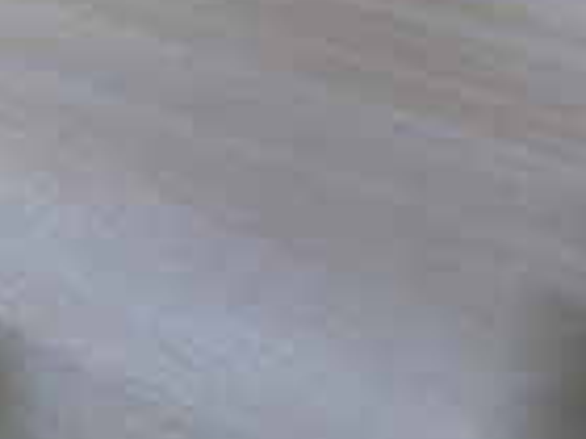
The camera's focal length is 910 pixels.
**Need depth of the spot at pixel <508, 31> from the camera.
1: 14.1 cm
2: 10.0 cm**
1: 14.1 cm

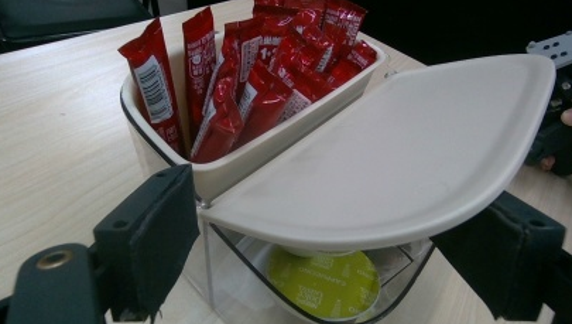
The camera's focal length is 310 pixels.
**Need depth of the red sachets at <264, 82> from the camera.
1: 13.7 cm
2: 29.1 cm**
1: 13.7 cm

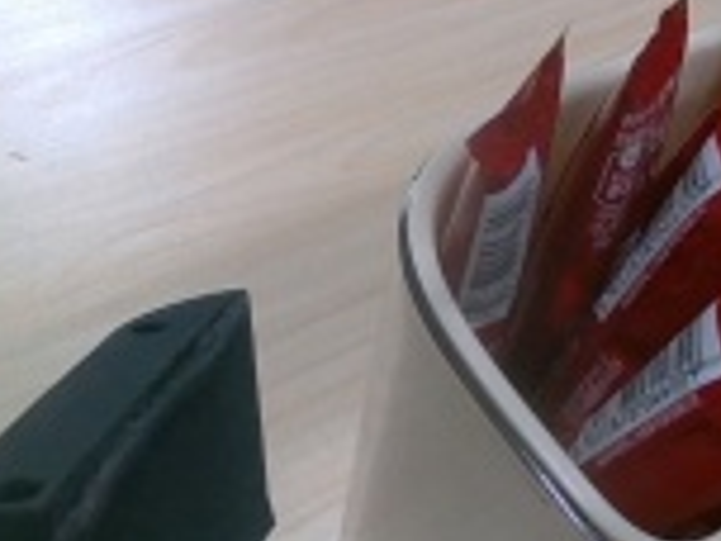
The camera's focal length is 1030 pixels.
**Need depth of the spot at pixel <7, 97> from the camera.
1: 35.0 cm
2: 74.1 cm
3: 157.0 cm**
1: 35.0 cm

